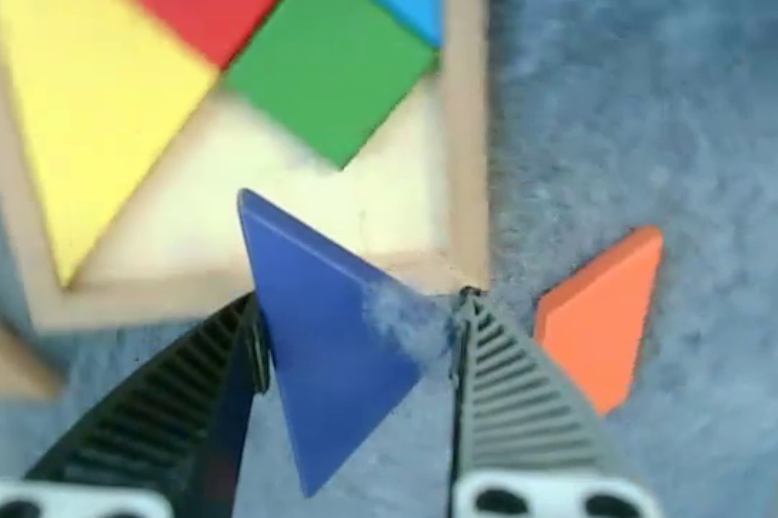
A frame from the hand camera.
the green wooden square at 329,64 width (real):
3.5 cm
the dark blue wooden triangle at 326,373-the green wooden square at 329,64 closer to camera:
the dark blue wooden triangle
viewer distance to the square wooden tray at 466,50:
14.5 cm
